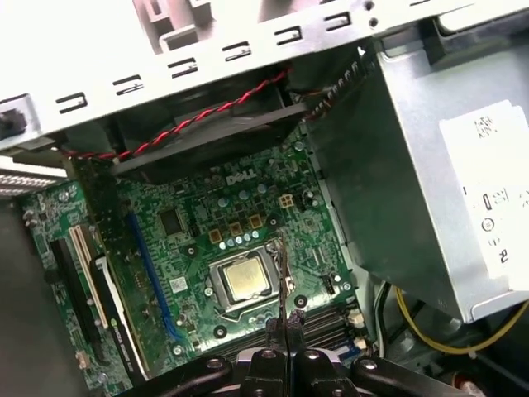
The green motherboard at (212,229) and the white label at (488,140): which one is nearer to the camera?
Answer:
the white label
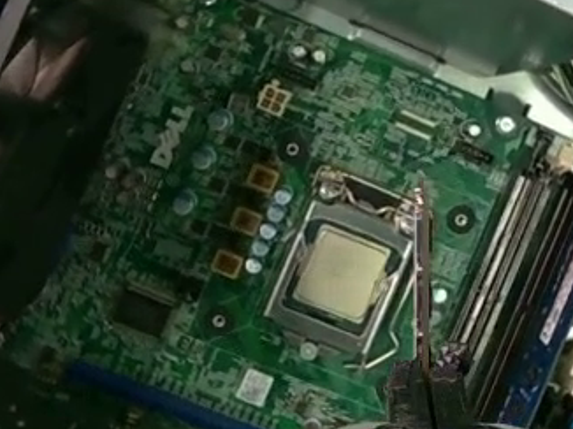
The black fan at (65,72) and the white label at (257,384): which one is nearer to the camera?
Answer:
the black fan
